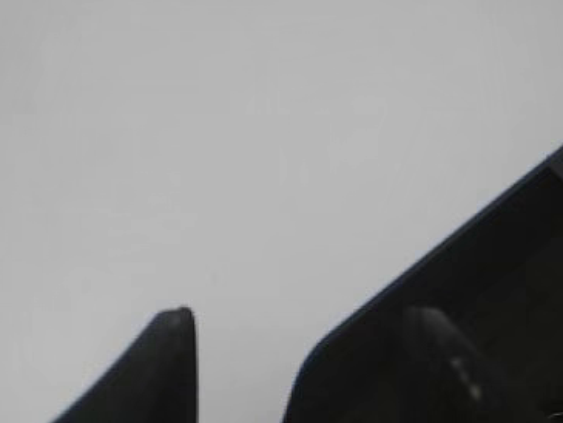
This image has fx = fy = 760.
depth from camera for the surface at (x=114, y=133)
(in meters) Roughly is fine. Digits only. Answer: 0.39
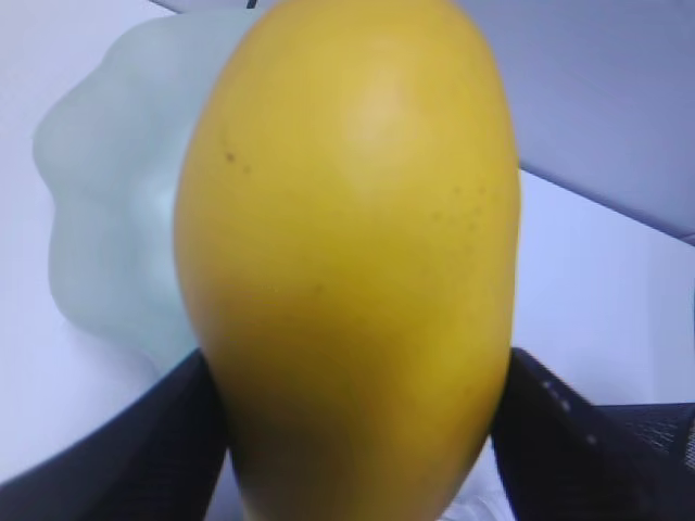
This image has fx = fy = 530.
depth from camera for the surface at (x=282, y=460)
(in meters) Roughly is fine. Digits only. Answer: 0.09
